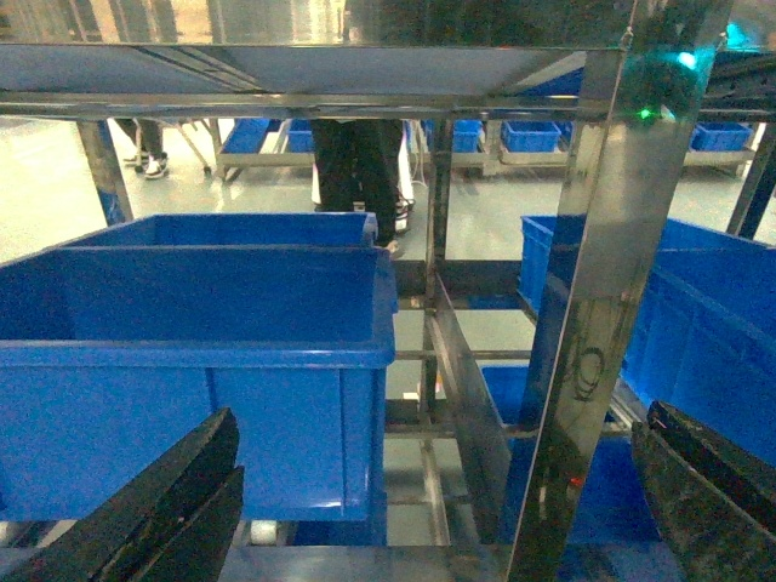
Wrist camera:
- Lateral shift needed to align the end effector with the blue box at 114,366, in cm? Just the number. Use signs: + is right.
= -21.2
- Figure out the distance from the fingertips to the steel bar at 652,91. Measure in cm. Just the number.
= 16.9
- Given the gripper's current pointing direction, how far ahead of the fingertips is the blue box at 114,366, in cm? Just the number.
= 20.5
